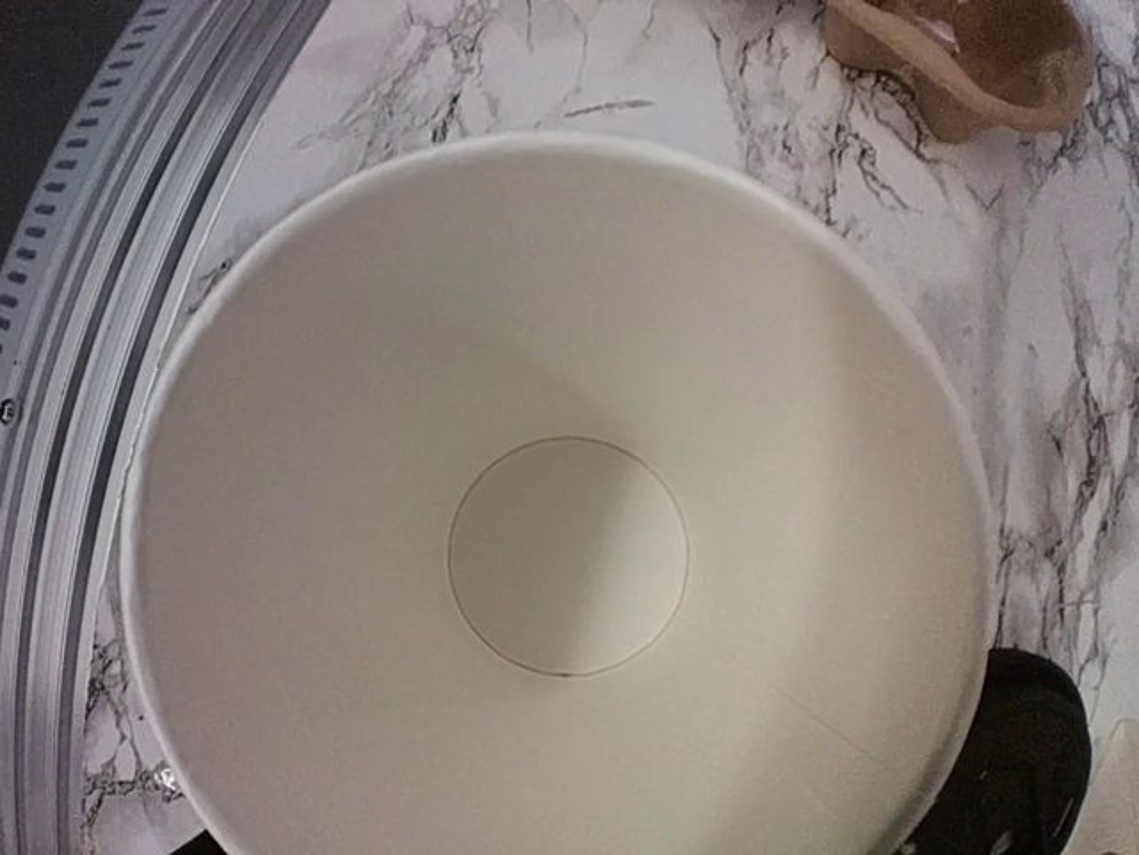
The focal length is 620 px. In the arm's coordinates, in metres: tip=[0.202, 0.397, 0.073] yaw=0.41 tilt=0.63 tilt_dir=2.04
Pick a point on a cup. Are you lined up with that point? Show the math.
Cup: pixel (570, 553)
Where the gripper would land if it went straight down: (566, 700)
Gap right in the picture: about 0.001 m
Gap up in the picture: about 0.030 m
Picture right, in the arm's axes = (cos(yaw), sin(yaw)) = (cos(0.41), sin(0.41)) = (0.917, 0.399)
Picture up, in the arm's axes = (-sin(yaw), cos(yaw)) = (-0.399, 0.917)
Move = gap right * picture right + gap up * picture up = 0.001 * (0.917, 0.399) + 0.030 * (-0.399, 0.917) = (-0.011, 0.028) m
New position = tip + move = (0.202, 0.397) + (-0.011, 0.028) = (0.191, 0.425) m
Distance to move = sqrt((-0.011)^2 + 0.028^2) = 0.030 m
Lined up (within 0.02 m)? 0.030 >= 0.02, so no
